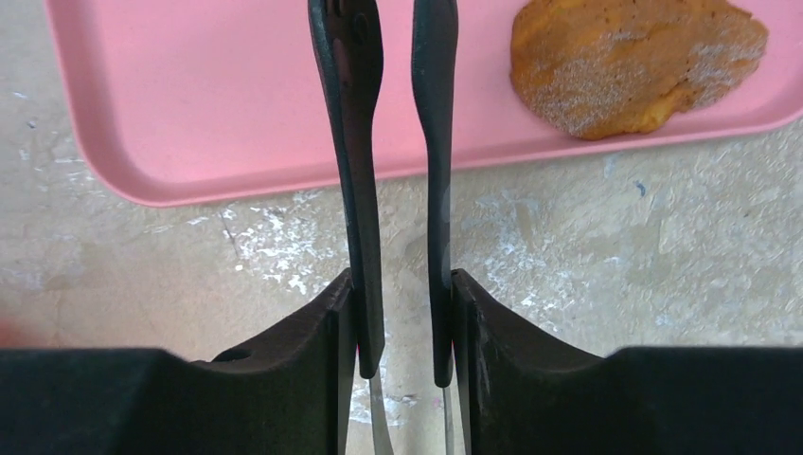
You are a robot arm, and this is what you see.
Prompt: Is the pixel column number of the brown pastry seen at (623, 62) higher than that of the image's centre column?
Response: yes

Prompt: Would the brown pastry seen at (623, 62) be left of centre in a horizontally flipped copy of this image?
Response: yes

